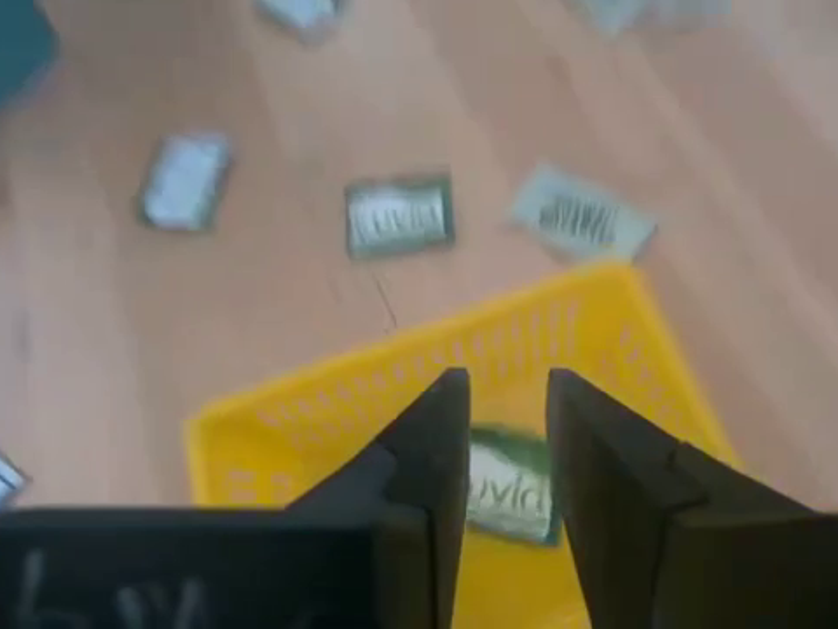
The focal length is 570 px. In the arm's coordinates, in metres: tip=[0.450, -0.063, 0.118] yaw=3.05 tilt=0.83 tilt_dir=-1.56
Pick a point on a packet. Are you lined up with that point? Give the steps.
Packet: pixel (501, 490)
Going straight down, the gripper lands at: (513, 492)
Error right in the picture: about -0.005 m
Error up in the picture: about 0.001 m
Picture right, in the arm's axes = (cos(yaw), sin(yaw)) = (cos(3.05), sin(3.05)) = (-0.996, 0.091)
Picture up, in the arm's axes = (-sin(yaw), cos(yaw)) = (-0.091, -0.996)
Move = error right * picture right + error up * picture up = -0.005 * (-0.996, 0.091) + 0.001 * (-0.091, -0.996) = (0.005, -0.001) m
Target = tip + move = (0.450, -0.063) + (0.005, -0.001) = (0.455, -0.064) m
Length of the move = sqrt(0.005^2 + (-0.001)^2) = 0.005 m
Lined up (within 0.02 m)? 0.005 < 0.02, so yes
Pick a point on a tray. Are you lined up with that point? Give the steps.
Tray: pixel (278, 434)
Going straight down, the gripper lands at: (513, 492)
Error right in the picture: about -0.082 m
Error up in the picture: about 0.018 m
Picture right, in the arm's axes = (cos(yaw), sin(yaw)) = (cos(3.05), sin(3.05)) = (-0.996, 0.091)
Picture up, in the arm's axes = (-sin(yaw), cos(yaw)) = (-0.091, -0.996)
Move = error right * picture right + error up * picture up = -0.082 * (-0.996, 0.091) + 0.018 * (-0.091, -0.996) = (0.080, -0.025) m
Target = tip + move = (0.450, -0.063) + (0.080, -0.025) = (0.530, -0.088) m
Length of the move = sqrt(0.080^2 + (-0.025)^2) = 0.084 m
Lined up (within 0.02 m)? 0.084 >= 0.02, so no
